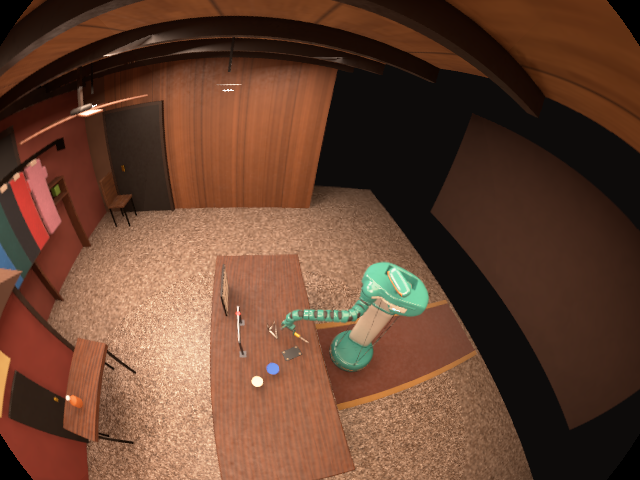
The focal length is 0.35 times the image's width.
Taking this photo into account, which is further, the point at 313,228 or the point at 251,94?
the point at 313,228

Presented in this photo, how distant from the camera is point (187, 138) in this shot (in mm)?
3365

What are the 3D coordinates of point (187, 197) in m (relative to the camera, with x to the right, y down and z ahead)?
(-2.796, -0.897, 4.136)

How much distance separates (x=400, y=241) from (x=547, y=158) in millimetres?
3869

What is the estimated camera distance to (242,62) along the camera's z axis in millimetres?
2765

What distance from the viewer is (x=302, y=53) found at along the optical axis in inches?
82.60

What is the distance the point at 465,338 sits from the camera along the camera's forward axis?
9.826 ft

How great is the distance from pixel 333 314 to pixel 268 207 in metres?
3.596

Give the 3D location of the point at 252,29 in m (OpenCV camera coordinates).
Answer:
(-0.496, -1.546, 1.087)

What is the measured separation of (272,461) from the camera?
104.0 centimetres

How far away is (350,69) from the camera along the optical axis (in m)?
3.227

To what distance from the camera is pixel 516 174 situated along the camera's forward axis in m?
3.445

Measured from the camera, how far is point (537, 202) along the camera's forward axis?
118.71 inches

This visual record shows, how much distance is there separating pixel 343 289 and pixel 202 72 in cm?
435.0

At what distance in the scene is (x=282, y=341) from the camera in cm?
187.0

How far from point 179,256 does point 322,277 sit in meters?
2.449

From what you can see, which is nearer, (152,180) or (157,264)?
(157,264)

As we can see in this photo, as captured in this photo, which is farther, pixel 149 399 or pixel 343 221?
pixel 343 221

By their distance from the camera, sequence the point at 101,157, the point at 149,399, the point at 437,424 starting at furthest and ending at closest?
the point at 101,157
the point at 437,424
the point at 149,399

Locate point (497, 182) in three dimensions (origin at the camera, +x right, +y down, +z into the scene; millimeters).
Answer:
(4120, -1335, 3978)

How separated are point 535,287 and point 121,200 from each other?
863.2 cm

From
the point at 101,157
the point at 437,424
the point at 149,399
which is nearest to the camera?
the point at 149,399

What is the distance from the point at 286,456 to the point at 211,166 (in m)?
4.501
